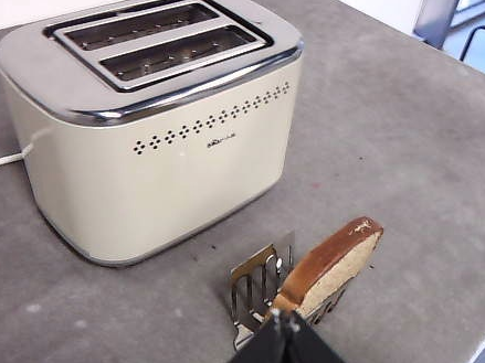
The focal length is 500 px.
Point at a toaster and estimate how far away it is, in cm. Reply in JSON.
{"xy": [150, 104], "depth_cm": 36.3}
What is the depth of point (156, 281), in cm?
47.4
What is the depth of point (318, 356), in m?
0.103
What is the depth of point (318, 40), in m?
0.888
